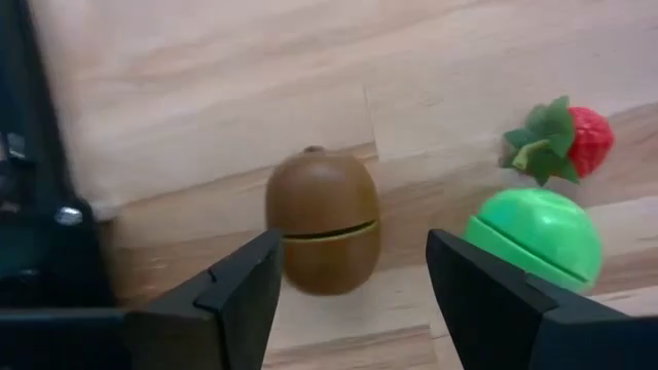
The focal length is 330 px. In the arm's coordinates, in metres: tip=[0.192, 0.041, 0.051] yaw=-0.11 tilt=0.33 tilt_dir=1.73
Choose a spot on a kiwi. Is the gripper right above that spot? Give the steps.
Kiwi: at (323, 220)
Where the gripper would land: (362, 229)
Offset right in the picture ≈ -0.016 m
Offset up in the picture ≈ 0.005 m
Picture right, in the arm's axes = (cos(yaw), sin(yaw)) = (cos(-0.11), sin(-0.11)) = (0.994, -0.110)
Picture up, in the arm's axes = (-sin(yaw), cos(yaw)) = (0.110, 0.994)
Move = offset right × picture right + offset up × picture up = -0.016 × (0.994, -0.110) + 0.005 × (0.110, 0.994) = (-0.015, 0.007) m
Target = tip + move = (0.192, 0.041) + (-0.015, 0.007) = (0.177, 0.048) m
Length of the move = √((-0.015)² + 0.007²) = 0.017 m
Lined up (within 0.02 m)? 0.017 < 0.02, so yes
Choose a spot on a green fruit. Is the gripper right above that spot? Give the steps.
Green fruit: at (535, 235)
Where the gripper would land: (362, 229)
Offset right in the picture ≈ 0.065 m
Offset up in the picture ≈ 0.000 m
Picture right, in the arm's axes = (cos(yaw), sin(yaw)) = (cos(-0.11), sin(-0.11)) = (0.994, -0.110)
Picture up, in the arm's axes = (-sin(yaw), cos(yaw)) = (0.110, 0.994)
Move = offset right × picture right + offset up × picture up = 0.065 × (0.994, -0.110) + 0.000 × (0.110, 0.994) = (0.065, -0.007) m
Target = tip + move = (0.192, 0.041) + (0.065, -0.007) = (0.257, 0.034) m
Length of the move = √(0.065² + (-0.007)²) = 0.065 m
Lined up (within 0.02 m)? 0.065 ≥ 0.02, so no
